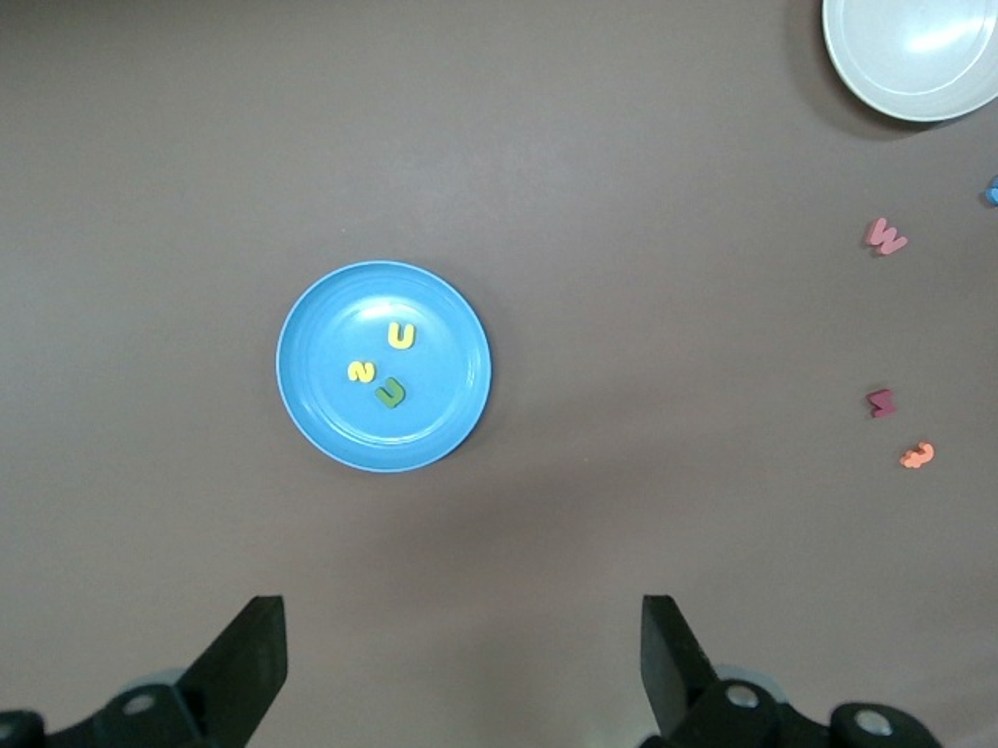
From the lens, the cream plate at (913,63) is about 53.8 centimetres away.
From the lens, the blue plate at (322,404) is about 57.6 centimetres away.
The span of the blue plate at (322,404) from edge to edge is 19.8 centimetres.
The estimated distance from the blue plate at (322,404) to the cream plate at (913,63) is 62.3 centimetres.
